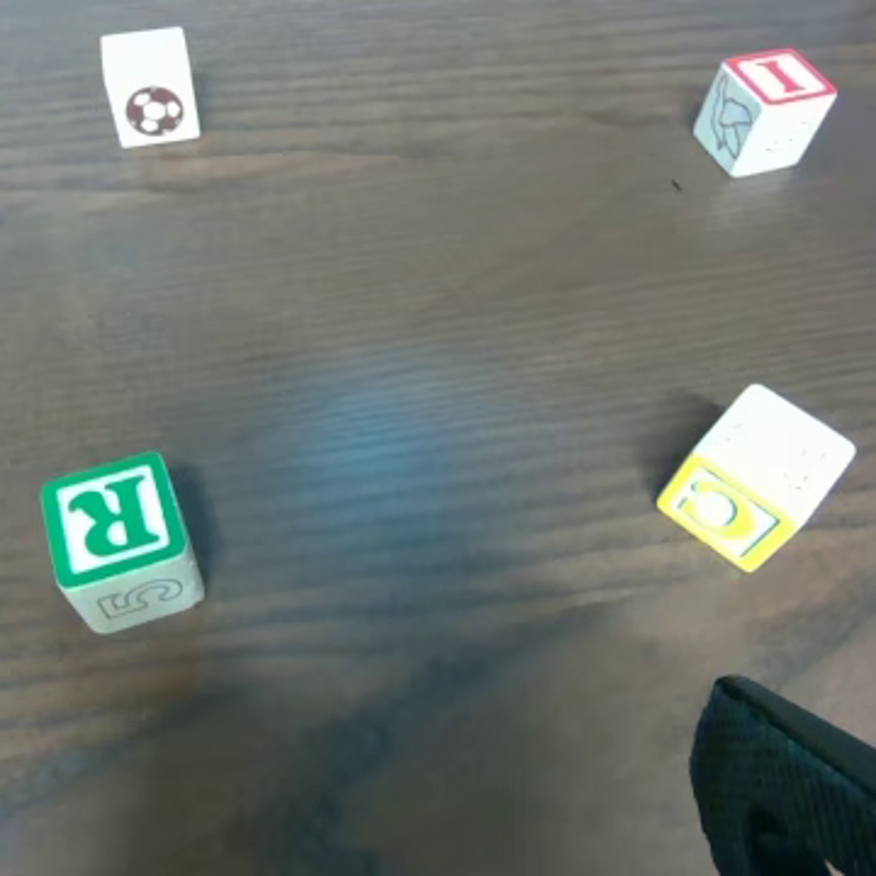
Question: Before grasping the cube at (772, 93), what lateral and vertical alignment move is needed (m)?
Answer: right by 0.154 m, up by 0.060 m

Question: For alignment with the yellow-sided block at (719, 509), what lateral step should the arm take (m)?
Answer: right by 0.100 m

Question: Distance the end effector must still advance to draw level with the yellow-sided block at (719, 509) (m)?
Answer: approx. 0.101 m

